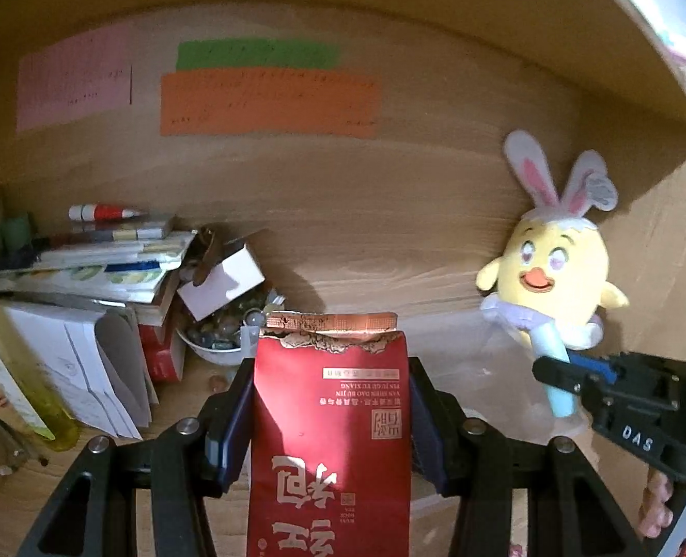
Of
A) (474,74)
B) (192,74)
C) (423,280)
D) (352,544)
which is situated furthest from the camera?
(423,280)

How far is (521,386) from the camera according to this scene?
31.1 cm

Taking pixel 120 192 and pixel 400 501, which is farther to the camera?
pixel 120 192

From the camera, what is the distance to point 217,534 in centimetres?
15.8

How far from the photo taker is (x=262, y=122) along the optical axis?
259 millimetres

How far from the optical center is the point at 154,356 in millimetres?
233

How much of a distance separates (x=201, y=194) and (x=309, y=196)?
107 millimetres

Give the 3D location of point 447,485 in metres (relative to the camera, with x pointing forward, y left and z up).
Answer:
(0.063, -0.026, -0.051)

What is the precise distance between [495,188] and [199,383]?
408 millimetres

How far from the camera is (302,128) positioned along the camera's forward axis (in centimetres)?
27.2

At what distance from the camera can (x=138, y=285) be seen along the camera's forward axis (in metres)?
0.177

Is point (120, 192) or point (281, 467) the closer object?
point (281, 467)

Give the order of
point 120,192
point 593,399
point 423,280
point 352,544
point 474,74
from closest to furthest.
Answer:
point 352,544 → point 593,399 → point 120,192 → point 474,74 → point 423,280

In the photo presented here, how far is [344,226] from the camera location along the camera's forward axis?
1.118 feet

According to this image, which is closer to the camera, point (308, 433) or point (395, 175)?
point (308, 433)

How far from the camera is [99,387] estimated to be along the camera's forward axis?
16.4 centimetres

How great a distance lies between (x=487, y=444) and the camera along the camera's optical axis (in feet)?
0.224

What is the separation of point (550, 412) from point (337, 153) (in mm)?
362

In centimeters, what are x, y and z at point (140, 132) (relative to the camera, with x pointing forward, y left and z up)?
(22.7, 18.5, 13.6)

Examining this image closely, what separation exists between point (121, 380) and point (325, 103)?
0.292m

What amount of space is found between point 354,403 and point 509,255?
35.3 centimetres

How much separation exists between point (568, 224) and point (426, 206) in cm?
17.7

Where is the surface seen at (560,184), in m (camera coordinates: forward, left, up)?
(0.372, -0.321, 0.140)
